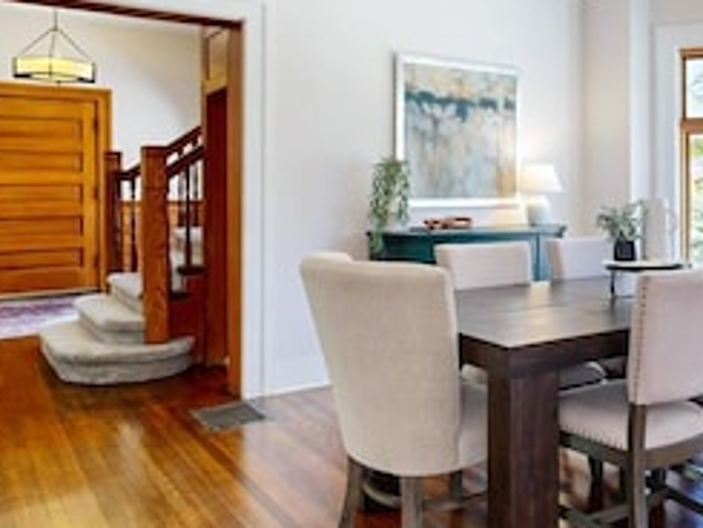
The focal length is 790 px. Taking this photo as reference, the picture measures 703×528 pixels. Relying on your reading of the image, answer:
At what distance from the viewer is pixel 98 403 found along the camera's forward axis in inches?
189

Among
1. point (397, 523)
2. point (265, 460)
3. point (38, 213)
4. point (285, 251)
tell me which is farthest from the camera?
point (38, 213)

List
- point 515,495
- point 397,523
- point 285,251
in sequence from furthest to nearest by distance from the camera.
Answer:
point 285,251
point 397,523
point 515,495

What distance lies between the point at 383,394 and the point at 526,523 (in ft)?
1.75

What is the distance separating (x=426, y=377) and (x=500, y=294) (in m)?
0.97

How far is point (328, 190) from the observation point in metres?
4.77

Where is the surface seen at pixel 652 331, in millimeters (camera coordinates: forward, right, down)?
(2131, 843, 198)

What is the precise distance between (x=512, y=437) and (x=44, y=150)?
25.1 ft

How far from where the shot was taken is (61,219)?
9.06 metres

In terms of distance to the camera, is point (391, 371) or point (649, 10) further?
point (649, 10)

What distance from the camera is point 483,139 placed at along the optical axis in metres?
5.17

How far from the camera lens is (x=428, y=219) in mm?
5041

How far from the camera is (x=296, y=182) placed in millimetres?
4691

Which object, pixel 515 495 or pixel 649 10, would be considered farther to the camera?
pixel 649 10

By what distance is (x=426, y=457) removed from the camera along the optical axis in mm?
2348

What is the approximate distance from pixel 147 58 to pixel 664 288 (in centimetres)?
783

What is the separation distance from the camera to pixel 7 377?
5.51 meters

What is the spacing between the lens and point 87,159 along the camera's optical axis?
29.6 feet

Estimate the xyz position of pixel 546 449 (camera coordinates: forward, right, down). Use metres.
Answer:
(2.23, 0.55, 0.52)

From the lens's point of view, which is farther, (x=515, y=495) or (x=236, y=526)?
(x=236, y=526)

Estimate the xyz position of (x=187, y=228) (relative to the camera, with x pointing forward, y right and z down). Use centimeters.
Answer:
(555, -96, -25)

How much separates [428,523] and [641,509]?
88 centimetres

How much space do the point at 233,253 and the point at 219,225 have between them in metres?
0.64
